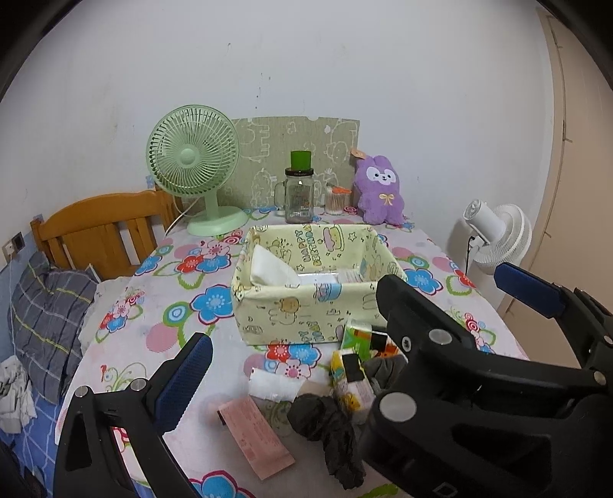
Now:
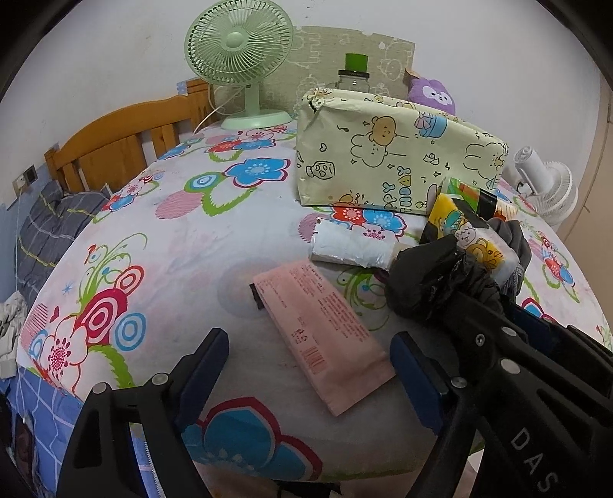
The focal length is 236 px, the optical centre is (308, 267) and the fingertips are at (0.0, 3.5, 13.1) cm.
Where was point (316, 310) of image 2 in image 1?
[251, 429]
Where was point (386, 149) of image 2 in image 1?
[295, 314]
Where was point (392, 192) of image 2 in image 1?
[307, 335]
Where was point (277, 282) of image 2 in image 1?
[231, 411]
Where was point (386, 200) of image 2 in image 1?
[304, 340]
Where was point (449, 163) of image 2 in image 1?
[349, 310]
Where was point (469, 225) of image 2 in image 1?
[345, 380]
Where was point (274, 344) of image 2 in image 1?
[232, 445]
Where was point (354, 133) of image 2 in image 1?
[269, 309]
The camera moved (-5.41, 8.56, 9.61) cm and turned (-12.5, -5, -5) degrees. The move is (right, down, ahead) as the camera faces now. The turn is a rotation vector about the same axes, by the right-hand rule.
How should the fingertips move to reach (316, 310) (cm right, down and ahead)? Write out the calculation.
In image 1: (251, 429)
Lens distortion: too large to triangulate
Depth by eye: about 12.2 cm
Right of the camera = (x - centre x) * depth / focal length = (316 - 308) * 12.2 / 236 = 0.4 cm
Down from the camera = (y - centre y) * depth / focal length = (310 - 267) * 12.2 / 236 = 2.2 cm
Offset = (right, down, depth) - fingertips = (0.4, 2.2, 12.2) - (0.0, 3.5, 13.1) = (0.4, -1.3, -0.9) cm
Between the fingers? maybe
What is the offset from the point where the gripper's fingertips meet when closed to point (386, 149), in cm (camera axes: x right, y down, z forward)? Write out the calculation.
In image 1: (295, 314)
Lens distortion: too large to triangulate
Depth by eye: about 15.9 cm
Right of the camera: about 6.0 cm
Down from the camera: about -9.1 cm
Offset = (right, down, depth) - fingertips = (6.0, -9.1, 15.9) - (0.0, 3.5, 13.1) = (6.0, -12.6, 2.8) cm
Between the fingers? no
